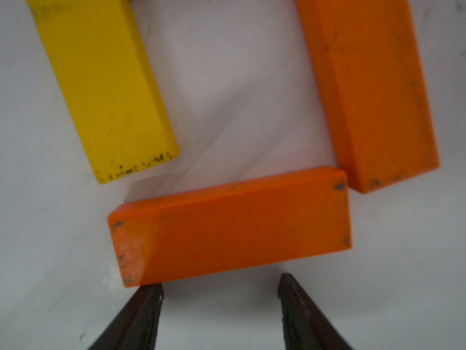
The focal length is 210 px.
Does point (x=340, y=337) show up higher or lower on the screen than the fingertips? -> In the picture, point (x=340, y=337) appears lower than the fingertips.
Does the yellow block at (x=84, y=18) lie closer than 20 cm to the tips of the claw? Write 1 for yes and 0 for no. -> 1
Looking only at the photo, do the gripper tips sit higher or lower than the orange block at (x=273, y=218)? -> In the photo, the gripper tips appear lower than the orange block at (x=273, y=218).
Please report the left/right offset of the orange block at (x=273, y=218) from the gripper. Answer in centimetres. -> Just about 2.0 cm right.
